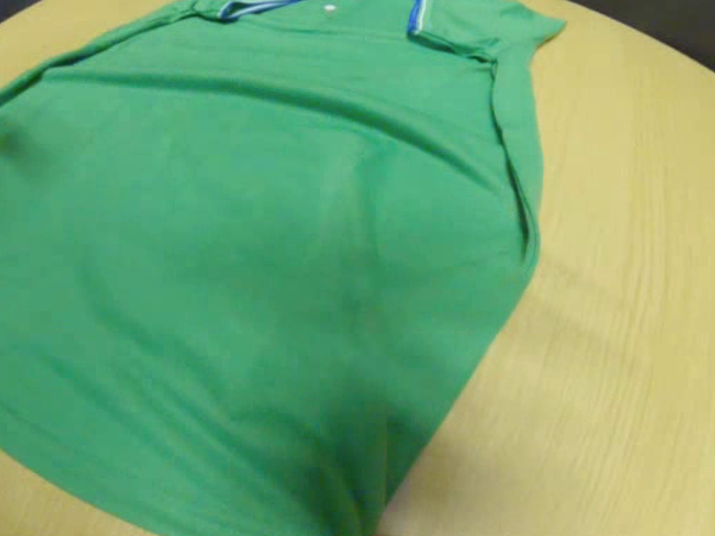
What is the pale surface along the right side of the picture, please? A wooden tabletop
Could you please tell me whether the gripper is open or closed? The gripper's fingers can't be seen in this photo, so I can't tell whether it is open or closed.
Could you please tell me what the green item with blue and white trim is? A short-sleeved shirt
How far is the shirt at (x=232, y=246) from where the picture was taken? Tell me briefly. Maybe 6.9in.
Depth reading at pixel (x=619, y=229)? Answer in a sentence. It's about 7.6in away.
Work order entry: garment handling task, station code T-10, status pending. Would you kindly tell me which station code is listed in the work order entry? The station code listed is T-10.
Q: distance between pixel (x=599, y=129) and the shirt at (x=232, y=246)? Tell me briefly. 9.2in
